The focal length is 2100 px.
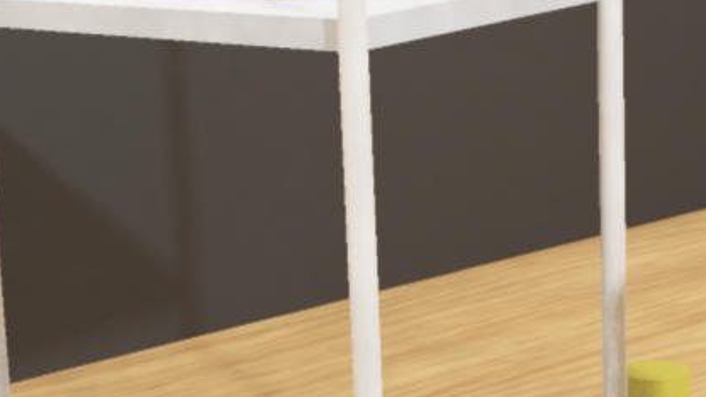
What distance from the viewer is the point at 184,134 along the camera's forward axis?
140.6 centimetres

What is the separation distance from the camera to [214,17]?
2.525 ft

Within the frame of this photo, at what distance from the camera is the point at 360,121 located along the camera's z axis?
0.730m

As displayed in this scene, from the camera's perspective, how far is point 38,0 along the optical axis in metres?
0.829
